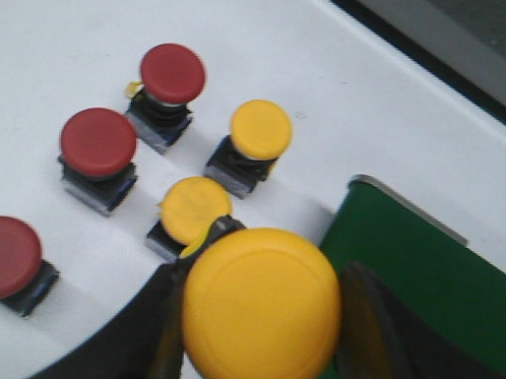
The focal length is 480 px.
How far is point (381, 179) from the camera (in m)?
0.385
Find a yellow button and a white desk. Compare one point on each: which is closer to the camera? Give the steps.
Yellow button: pixel (259, 312), depth: about 10.9 cm
White desk: pixel (36, 42), depth: about 34.1 cm
Compare the depths: 10.9 < 34.1
Closer to the camera: yellow button
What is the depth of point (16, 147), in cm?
31.3
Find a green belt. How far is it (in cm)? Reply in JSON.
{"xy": [460, 319], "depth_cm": 28.4}
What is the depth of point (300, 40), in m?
0.409
